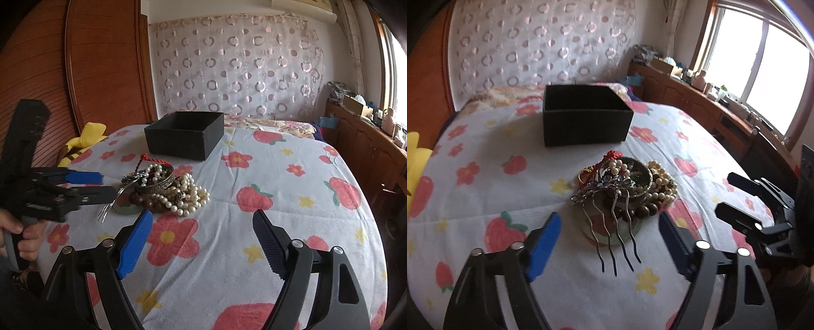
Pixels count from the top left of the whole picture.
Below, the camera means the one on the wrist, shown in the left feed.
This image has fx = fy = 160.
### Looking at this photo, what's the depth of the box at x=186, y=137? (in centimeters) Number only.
25.9

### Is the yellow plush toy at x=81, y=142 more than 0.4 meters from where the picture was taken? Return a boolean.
true

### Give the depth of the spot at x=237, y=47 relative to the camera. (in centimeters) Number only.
147.0

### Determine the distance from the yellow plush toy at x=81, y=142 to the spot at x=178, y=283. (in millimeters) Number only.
766

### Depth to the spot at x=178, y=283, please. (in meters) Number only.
0.115

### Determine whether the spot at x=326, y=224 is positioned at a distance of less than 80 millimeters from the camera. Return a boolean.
false

